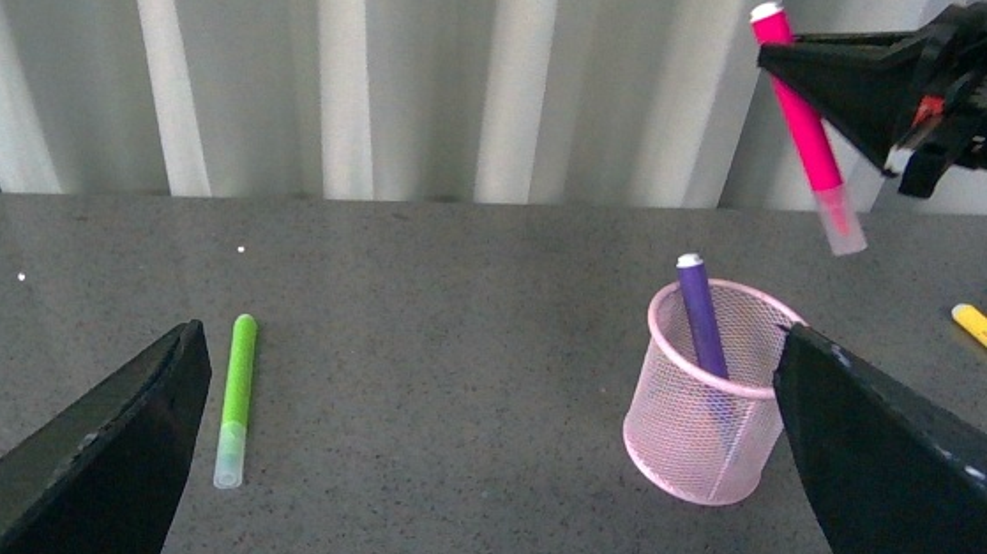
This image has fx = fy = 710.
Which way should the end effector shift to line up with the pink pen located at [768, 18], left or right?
right
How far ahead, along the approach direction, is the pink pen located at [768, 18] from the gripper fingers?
around 0.228 meters
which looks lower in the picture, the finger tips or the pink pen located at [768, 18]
the finger tips
